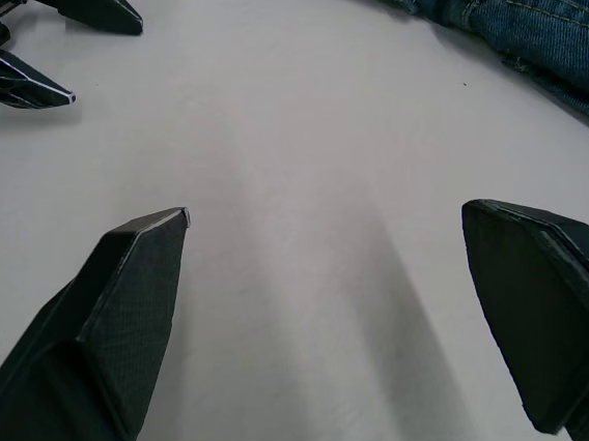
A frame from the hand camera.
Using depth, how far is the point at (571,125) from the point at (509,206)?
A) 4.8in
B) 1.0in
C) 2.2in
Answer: A
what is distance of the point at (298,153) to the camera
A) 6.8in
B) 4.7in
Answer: A
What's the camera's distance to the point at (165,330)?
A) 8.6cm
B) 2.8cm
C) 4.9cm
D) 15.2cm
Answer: A
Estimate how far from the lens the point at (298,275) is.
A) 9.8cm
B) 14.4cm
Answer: B
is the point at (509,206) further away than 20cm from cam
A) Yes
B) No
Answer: B
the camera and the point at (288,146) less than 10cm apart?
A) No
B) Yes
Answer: A
